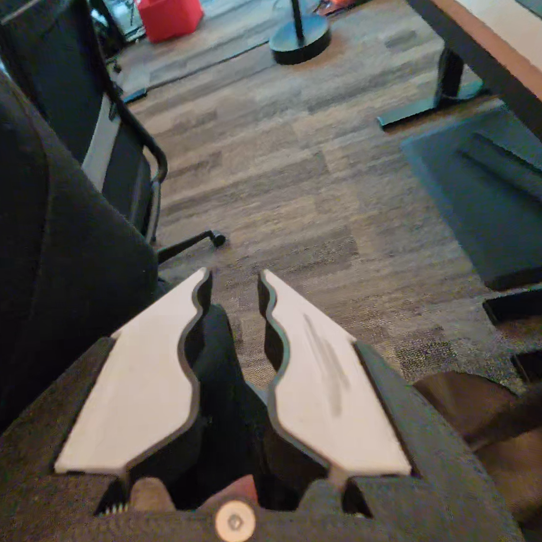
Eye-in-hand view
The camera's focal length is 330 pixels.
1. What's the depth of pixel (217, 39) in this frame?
Pixel (217, 39) is at a depth of 9.0 feet.
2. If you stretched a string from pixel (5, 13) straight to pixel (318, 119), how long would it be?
Measured in 3D, the distance from pixel (5, 13) to pixel (318, 119) is 5.0 feet.
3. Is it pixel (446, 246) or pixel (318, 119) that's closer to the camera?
Comparing pixel (446, 246) and pixel (318, 119), the smaller distance from the camera belongs to pixel (446, 246).
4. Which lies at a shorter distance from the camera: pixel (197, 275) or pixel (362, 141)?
Checking pixel (197, 275) against pixel (362, 141), the one with less depth is pixel (197, 275).
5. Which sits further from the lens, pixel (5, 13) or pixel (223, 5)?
Between pixel (5, 13) and pixel (223, 5), the one that lies farther from the camera is pixel (223, 5).
